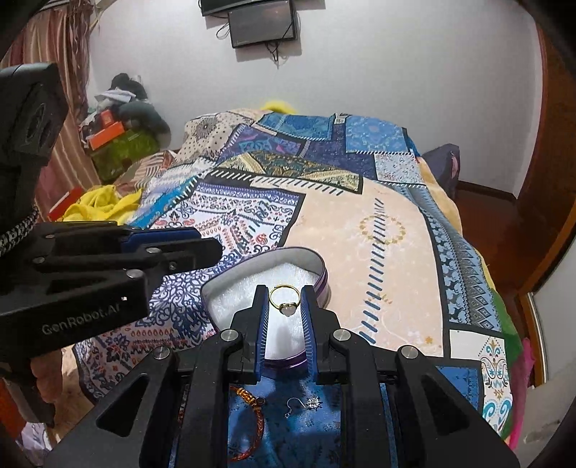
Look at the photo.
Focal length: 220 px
Operator: Okay, how far behind the spot at (x=168, y=314) does the spot at (x=268, y=112) sit?
Robot: roughly 588 millimetres
Operator: Okay, how far behind the spot at (x=286, y=217) does the spot at (x=115, y=164) sit?
Robot: roughly 964 millimetres
Operator: Okay, how far behind the spot at (x=151, y=369) does the spot at (x=296, y=373) sit?
Robot: roughly 81 millimetres
Operator: Taking 300 millimetres as the threshold, is the spot at (x=297, y=314) beyond it from the camera? Yes or no?
Robot: no
Operator: Measure the straight-line distance from the spot at (x=168, y=314) to the spot at (x=286, y=217).
Robot: roughly 179 millimetres
